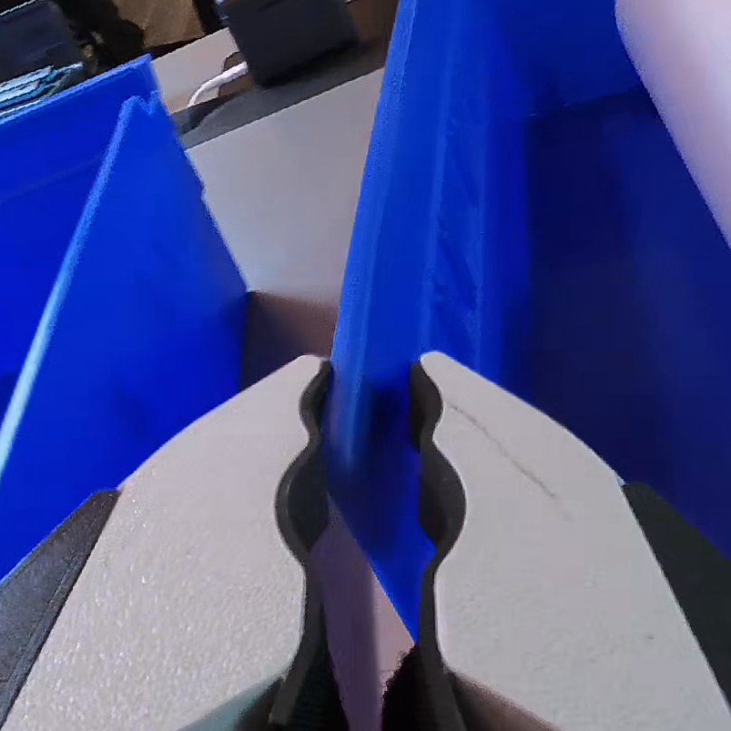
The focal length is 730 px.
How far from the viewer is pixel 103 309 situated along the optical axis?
197 mm

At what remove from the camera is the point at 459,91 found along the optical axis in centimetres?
24.2

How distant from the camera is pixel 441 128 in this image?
0.693 ft

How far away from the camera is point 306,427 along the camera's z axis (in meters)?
0.104

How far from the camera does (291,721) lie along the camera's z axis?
0.221ft

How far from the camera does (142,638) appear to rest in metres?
0.073

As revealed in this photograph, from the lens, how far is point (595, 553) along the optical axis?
82 millimetres

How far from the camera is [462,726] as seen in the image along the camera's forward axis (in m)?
0.067

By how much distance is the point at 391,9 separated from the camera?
511 mm
